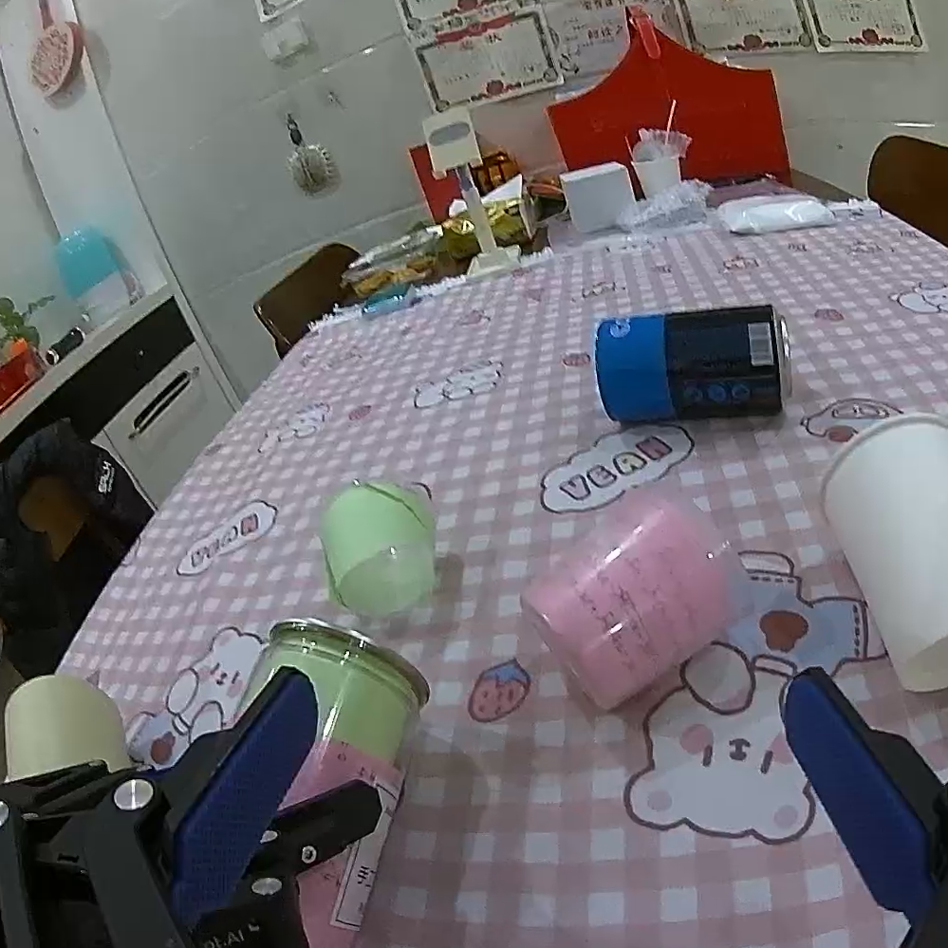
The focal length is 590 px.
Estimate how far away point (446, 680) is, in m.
0.255
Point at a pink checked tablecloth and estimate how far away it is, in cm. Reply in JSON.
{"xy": [646, 936], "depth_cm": 15.0}
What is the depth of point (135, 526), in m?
0.901
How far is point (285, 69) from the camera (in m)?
0.929
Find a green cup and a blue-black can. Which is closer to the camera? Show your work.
Green cup: at (376, 547), depth ~ 26.4 cm
Blue-black can: at (689, 362), depth ~ 31.4 cm
Depths: 26.4 < 31.4
Closer: green cup
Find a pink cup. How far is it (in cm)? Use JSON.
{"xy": [632, 608], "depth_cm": 19.5}
